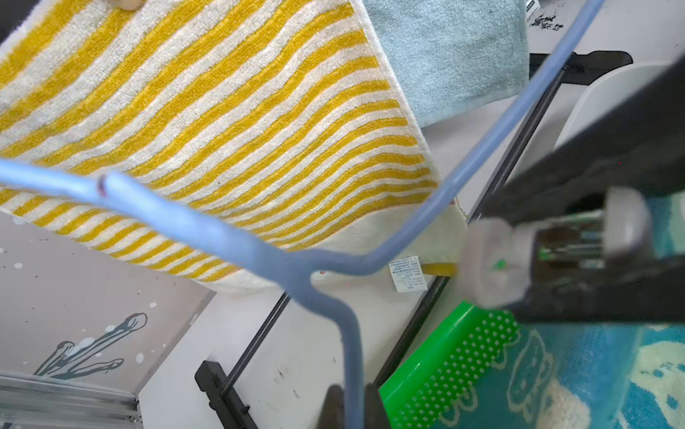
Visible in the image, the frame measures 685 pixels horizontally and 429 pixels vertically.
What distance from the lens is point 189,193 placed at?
10.07 inches

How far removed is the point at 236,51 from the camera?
183 millimetres

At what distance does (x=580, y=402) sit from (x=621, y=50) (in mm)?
448

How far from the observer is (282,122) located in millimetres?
224

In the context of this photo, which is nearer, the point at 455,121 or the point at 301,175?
the point at 301,175

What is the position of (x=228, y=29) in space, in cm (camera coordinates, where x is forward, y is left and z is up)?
(17.4, 5.8, 8.8)

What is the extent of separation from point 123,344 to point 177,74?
0.575m

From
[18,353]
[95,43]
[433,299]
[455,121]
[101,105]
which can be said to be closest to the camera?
[95,43]

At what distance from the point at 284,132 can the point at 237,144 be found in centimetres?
3.2

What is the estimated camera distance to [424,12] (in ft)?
1.102

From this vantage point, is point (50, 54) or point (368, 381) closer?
point (50, 54)

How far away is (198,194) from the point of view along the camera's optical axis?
0.842ft

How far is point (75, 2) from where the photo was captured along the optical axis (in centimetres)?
15.5

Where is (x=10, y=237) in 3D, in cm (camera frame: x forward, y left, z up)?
(45.9, 43.3, -2.8)

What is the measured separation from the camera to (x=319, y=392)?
0.417 m

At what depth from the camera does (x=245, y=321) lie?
0.539 metres

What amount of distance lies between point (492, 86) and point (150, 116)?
0.331m
